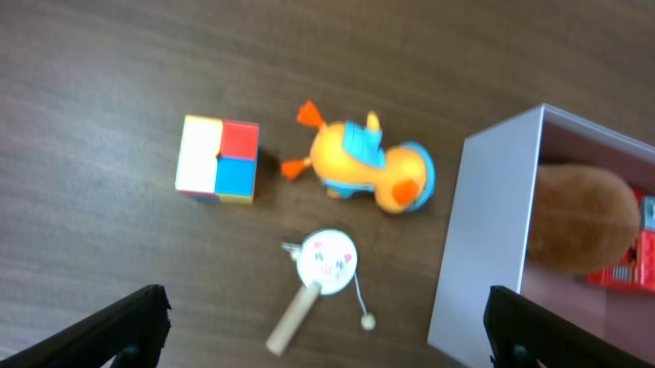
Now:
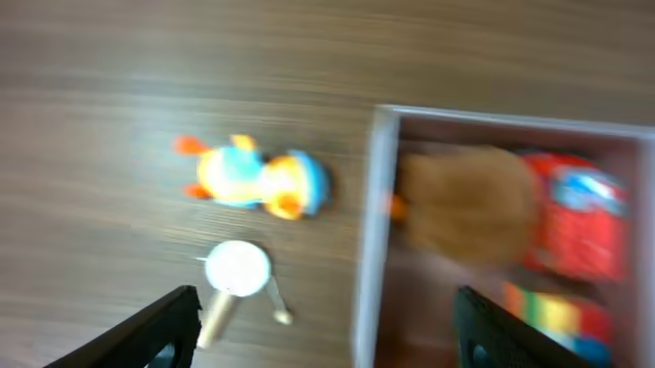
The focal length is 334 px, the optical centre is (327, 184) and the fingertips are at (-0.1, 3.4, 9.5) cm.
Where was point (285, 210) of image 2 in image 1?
[395, 200]
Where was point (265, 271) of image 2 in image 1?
[353, 268]
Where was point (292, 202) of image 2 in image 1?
[409, 192]
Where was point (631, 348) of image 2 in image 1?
out of view
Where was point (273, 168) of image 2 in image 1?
[395, 155]
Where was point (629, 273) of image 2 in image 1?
out of view
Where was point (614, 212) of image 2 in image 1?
out of view
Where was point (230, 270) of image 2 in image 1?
[322, 262]
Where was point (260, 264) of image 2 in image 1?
[351, 259]
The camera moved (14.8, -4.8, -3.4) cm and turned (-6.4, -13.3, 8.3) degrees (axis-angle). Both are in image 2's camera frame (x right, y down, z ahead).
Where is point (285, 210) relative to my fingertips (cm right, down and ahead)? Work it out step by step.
Same point in image 1: (395, 200)
Lens distortion: small
Corrected for the turn = (395, 200) rotated by (6.4, 13.3, -8.3) degrees = (480, 146)
Shift in x = 480 − 285 = 195 px
Pixels from centre = 480 − 327 = 153 px
Depth = (focal length × move right − pixels from centre × move ahead) / shift = (334 × 14.8 − 153 × (-3.4)) / 195 = (4943.2 − (-520.2)) / 195 = 5463.4 / 195 = 28.0 cm
Right of the camera = (x − centre x) × depth / focal length = (285 − 327) × 28.0 / 334 = -3.5 cm
Down from the camera = (y − centre y) × depth / focal length = (210 − 184) × 28.0 / 334 = 2.2 cm
Offset = (right, down, depth) − fingertips = (-3.5, 2.2, 28.0) − (-0.1, 3.4, 9.5) = (-3.4, -1.2, 18.5) cm
If I closed now, would that point be between the fingertips? no
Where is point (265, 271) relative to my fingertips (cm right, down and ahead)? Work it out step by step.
Same point in image 1: (353, 268)
Lens distortion: small
Corrected for the turn = (353, 268) rotated by (6.4, 13.3, -8.3) degrees = (442, 222)
Shift in x = 442 − 265 = 177 px
Pixels from centre = 442 − 327 = 115 px
Depth = (focal length × move right − pixels from centre × move ahead) / shift = (334 × 14.8 − 115 × (-3.4)) / 177 = (4943.2 − (-391)) / 177 = 5334.2 / 177 = 30.1 cm
Right of the camera = (x − centre x) × depth / focal length = (265 − 327) × 30.1 / 334 = -5.6 cm
Down from the camera = (y − centre y) × depth / focal length = (271 − 184) × 30.1 / 334 = 7.8 cm
Offset = (right, down, depth) − fingertips = (-5.6, 7.8, 30.1) − (-0.1, 3.4, 9.5) = (-5.5, 4.4, 20.6) cm
If I closed now, would that point be between the fingertips? no
